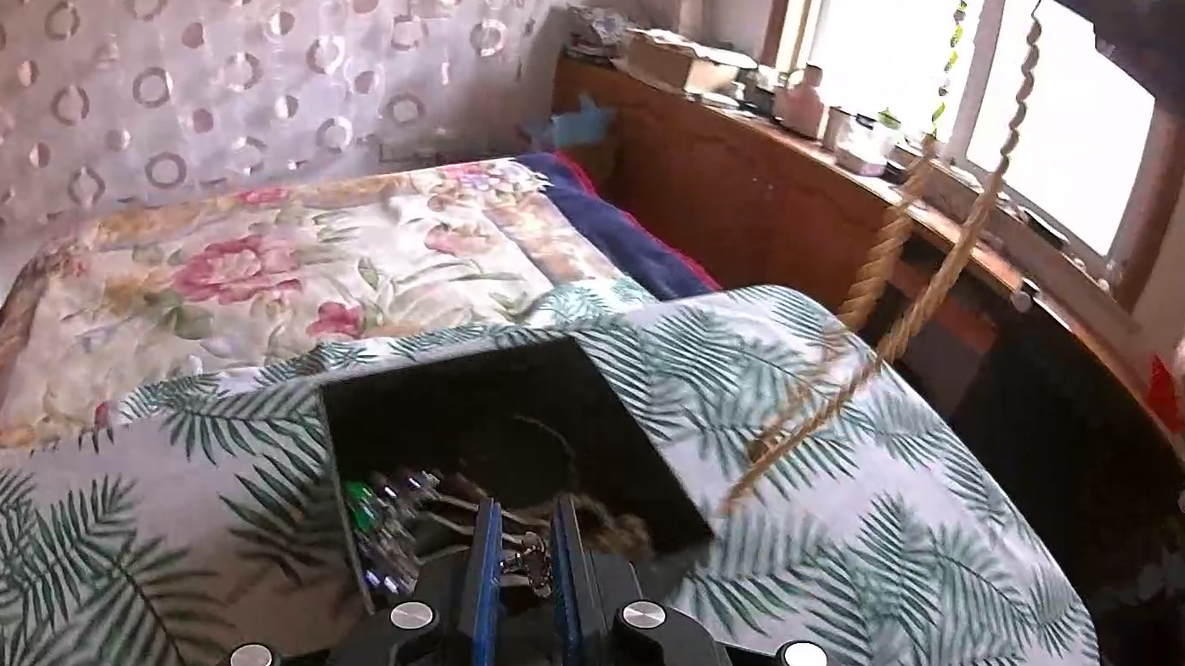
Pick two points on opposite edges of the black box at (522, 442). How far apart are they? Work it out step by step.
Real size ≈ 15.7 cm
Edges: (323, 384), (683, 489)
Size in the image = √((683 - 323)² + (489 - 384)²) = 375 px
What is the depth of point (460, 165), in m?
1.327
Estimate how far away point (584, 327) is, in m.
0.360
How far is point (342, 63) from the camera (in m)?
1.543
